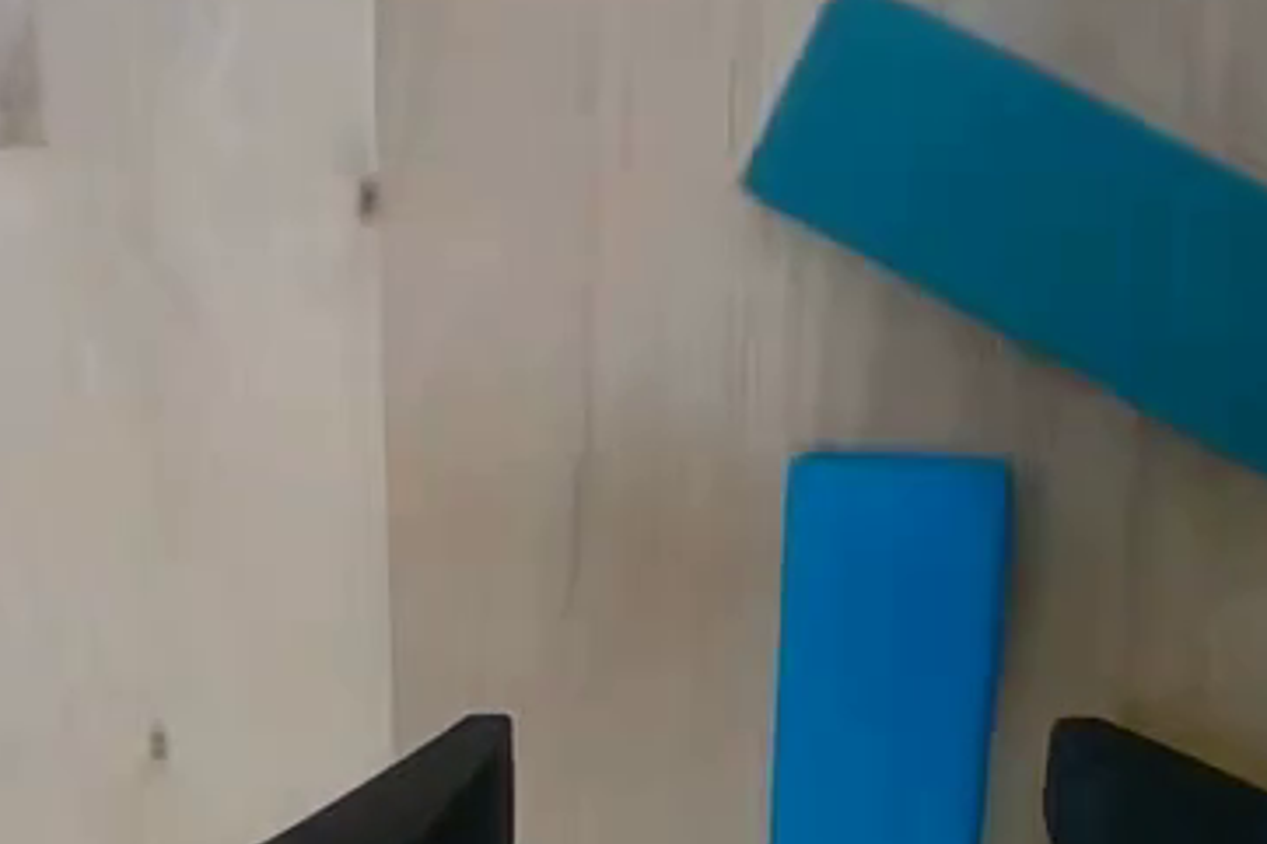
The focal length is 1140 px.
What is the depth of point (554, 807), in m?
0.158
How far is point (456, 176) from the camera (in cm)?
14.1
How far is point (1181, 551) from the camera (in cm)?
13.6
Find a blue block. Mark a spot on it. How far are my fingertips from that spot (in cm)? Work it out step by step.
Where the fingertips would meet: at (782, 789), depth: about 11.0 cm
Blue block: at (1069, 225), depth: about 11.8 cm
Ahead = object depth - fingertip depth = 11.8 - 11.0 = 0.8 cm
Right of the fingertips: about 3.1 cm
Down from the fingertips: about -5.7 cm
Distance = sqrt(ahead^2 + right^2 + down^2) = sqrt(0.8^2 + 3.1^2 + (-5.7)^2) = 6.5 cm
